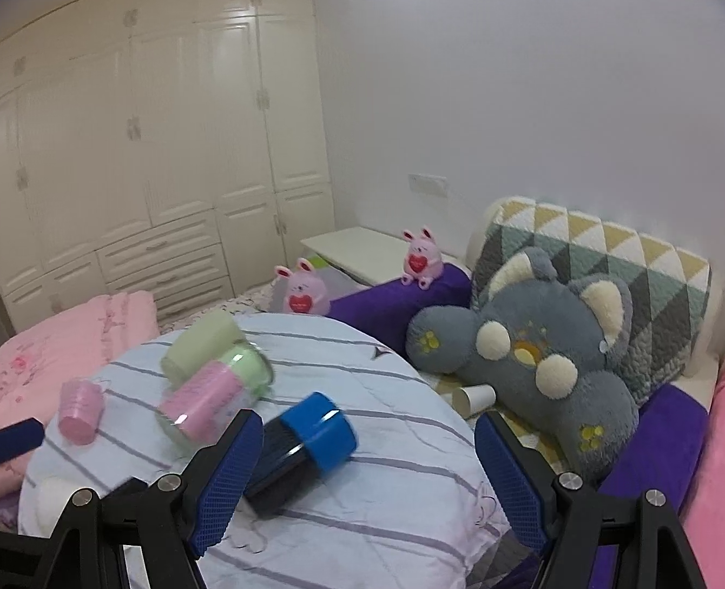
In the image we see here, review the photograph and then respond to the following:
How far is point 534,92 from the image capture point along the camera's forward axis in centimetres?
81.4

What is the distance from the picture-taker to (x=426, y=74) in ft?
3.82

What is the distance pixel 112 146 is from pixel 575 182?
2181 mm

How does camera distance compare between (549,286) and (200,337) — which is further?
(549,286)

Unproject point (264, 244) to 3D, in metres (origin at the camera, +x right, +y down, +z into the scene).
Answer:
(-0.623, -0.327, 2.066)

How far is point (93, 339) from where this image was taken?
35.11 inches

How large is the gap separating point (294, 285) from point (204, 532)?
712 millimetres

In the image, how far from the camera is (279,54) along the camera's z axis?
1675 mm

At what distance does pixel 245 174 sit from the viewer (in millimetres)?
1857

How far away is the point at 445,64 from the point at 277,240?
1.46 metres

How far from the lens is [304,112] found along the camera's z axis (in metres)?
1.90

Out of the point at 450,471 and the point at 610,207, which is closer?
the point at 450,471

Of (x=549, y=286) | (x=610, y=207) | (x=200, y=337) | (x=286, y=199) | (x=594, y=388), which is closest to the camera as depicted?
(x=200, y=337)

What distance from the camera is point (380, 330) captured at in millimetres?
848

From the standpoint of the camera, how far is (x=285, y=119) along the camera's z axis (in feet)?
6.12

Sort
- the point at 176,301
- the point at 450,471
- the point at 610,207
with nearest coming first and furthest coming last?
the point at 450,471
the point at 610,207
the point at 176,301

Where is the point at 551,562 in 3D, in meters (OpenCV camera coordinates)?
(0.040, 0.054, 0.043)

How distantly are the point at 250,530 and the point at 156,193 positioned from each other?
6.389ft

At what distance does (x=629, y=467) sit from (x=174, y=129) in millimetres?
2275

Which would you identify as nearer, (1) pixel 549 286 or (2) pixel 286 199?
(1) pixel 549 286

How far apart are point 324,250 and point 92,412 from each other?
4.571 feet

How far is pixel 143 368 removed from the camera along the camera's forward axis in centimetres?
42.9

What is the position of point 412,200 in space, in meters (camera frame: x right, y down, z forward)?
(0.233, -0.444, 1.522)
